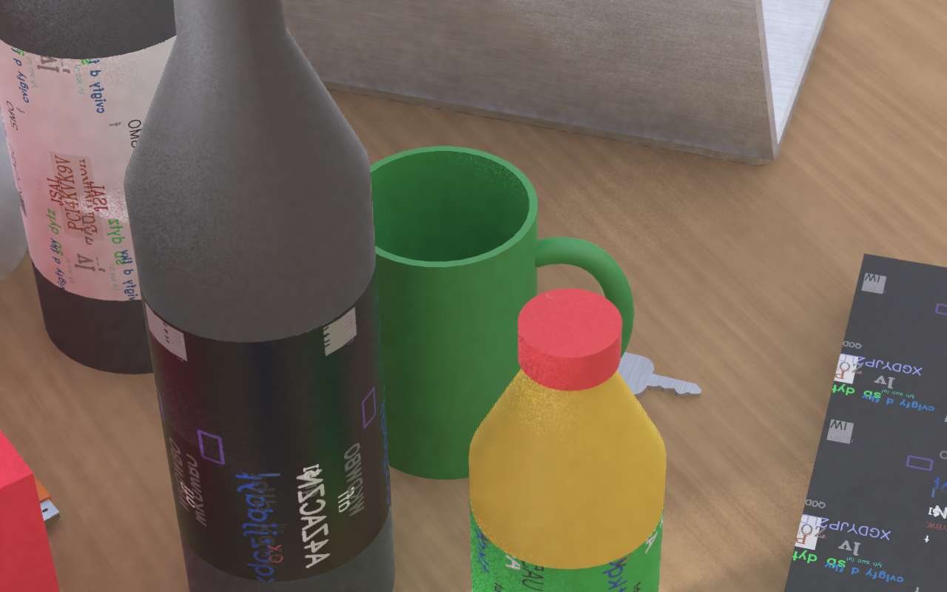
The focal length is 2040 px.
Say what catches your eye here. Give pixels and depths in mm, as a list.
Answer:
- mug (459, 301): 729 mm

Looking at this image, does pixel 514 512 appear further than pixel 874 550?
No

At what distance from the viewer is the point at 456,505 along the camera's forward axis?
777mm

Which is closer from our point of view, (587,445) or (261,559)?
(587,445)

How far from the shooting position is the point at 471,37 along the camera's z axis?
0.881 meters

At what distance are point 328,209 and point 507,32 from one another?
27.6cm

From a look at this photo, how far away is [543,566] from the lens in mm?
612

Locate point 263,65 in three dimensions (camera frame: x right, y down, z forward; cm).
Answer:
(-6.1, -6.6, 58.8)

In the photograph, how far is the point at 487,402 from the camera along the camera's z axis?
2.514ft

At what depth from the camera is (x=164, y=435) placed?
0.687 metres

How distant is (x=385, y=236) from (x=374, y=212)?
0.60 inches

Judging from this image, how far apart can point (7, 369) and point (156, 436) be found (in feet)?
0.253

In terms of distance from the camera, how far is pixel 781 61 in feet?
3.208

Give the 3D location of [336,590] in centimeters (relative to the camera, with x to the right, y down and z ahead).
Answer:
(-4.8, 10.2, 70.9)

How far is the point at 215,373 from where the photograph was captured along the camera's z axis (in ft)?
2.087

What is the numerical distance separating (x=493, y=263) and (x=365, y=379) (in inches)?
3.29

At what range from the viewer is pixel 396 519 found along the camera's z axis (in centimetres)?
77.2

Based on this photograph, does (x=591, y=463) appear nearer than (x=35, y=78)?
Yes
